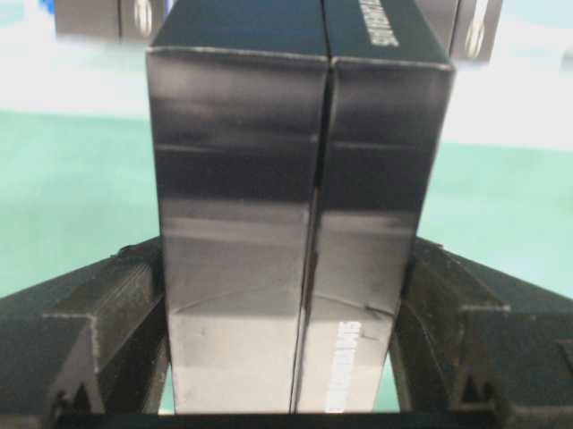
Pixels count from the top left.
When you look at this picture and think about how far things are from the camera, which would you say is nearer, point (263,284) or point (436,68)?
point (436,68)
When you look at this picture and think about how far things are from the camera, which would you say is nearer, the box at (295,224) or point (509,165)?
the box at (295,224)
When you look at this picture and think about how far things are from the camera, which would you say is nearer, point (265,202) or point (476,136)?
point (265,202)
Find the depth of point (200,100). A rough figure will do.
10 centimeters
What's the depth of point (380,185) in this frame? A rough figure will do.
11 centimeters
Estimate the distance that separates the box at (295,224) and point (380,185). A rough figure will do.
2 centimeters
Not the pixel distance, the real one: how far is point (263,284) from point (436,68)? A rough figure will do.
6 centimeters
